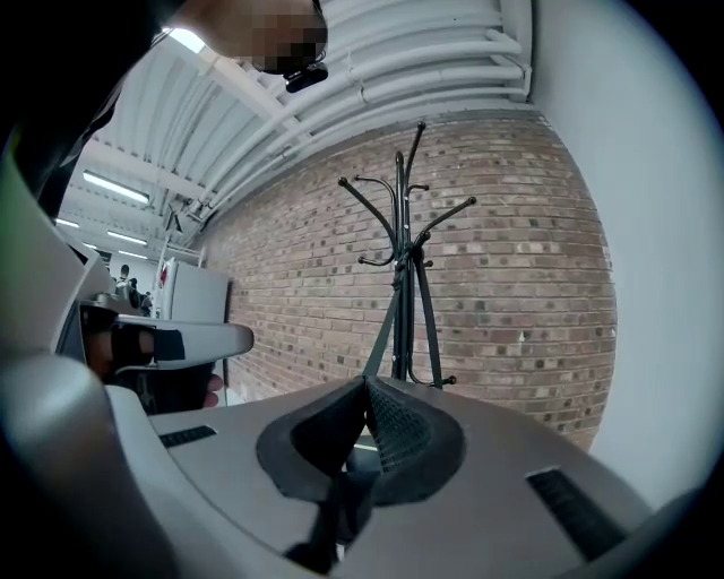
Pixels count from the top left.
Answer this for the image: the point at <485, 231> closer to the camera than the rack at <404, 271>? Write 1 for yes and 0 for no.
0
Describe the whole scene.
A black coat stand with curved, knob-tipped arms stands before a brown brick wall, with a plain pale wall to the right. White pipes and long ceiling lights run overhead, and the room stretches away on the left. The grey body of the gripper and its dark, textured fingers fill the foreground, and part of a person with a pixelated face is at the top.
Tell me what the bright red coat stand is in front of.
The stand is black, not red; it's in front of a brick wall.
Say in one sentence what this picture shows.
A wide-angle view from a gripper shows a black coat stand with curved hooks in front of a brick wall, with white pipes running overhead.
